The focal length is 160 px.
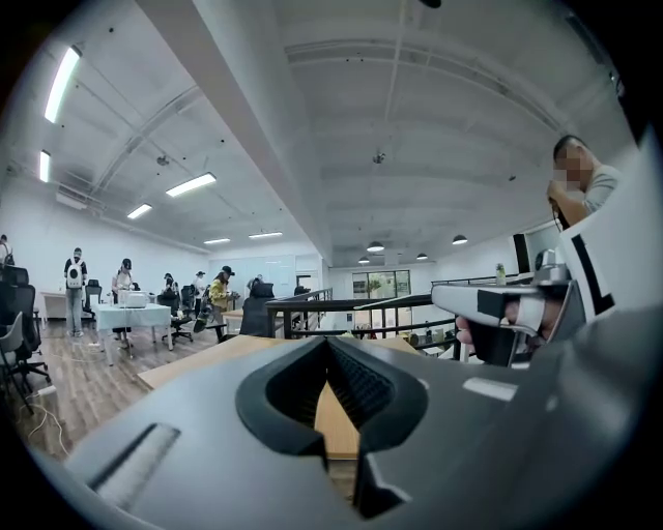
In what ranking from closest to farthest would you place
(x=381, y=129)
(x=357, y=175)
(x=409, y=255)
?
1. (x=381, y=129)
2. (x=357, y=175)
3. (x=409, y=255)

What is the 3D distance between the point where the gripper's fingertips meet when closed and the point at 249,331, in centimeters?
189.9

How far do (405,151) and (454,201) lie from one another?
3223mm

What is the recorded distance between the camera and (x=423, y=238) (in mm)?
6858

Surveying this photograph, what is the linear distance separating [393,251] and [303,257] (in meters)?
4.17

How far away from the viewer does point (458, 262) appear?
6050mm

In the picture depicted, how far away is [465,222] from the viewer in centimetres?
543.0

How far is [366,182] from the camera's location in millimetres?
3859

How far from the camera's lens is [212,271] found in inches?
220.27

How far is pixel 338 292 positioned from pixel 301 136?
19.934 ft

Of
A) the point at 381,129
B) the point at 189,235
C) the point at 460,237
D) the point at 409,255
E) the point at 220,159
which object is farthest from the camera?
the point at 409,255

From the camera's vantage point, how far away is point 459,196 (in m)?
4.06

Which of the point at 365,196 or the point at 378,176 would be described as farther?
the point at 365,196

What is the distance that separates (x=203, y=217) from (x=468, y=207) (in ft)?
32.91

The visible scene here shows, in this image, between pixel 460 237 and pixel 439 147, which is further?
pixel 460 237

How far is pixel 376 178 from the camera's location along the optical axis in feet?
12.06

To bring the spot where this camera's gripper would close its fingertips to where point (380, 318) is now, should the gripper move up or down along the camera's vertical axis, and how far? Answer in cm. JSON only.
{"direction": "down", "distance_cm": 329.0}

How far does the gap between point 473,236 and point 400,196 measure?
425.4cm

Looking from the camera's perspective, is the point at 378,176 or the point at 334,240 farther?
the point at 334,240

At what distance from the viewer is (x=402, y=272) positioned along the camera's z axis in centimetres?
703.4

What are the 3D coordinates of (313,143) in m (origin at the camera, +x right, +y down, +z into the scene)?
(-0.307, -2.320, 2.576)

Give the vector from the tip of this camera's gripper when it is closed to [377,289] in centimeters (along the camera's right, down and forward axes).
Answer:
(220.0, 114.3, 681.8)

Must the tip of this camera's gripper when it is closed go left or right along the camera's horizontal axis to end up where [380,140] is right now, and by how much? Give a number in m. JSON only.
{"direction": "right", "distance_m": 0.983}

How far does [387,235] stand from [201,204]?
7.78 m

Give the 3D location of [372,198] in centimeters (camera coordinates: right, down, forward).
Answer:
(134.4, -203.7, 458.1)

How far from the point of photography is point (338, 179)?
3.74 metres

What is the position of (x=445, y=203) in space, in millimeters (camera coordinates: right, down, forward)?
(4121, -2123, 4582)
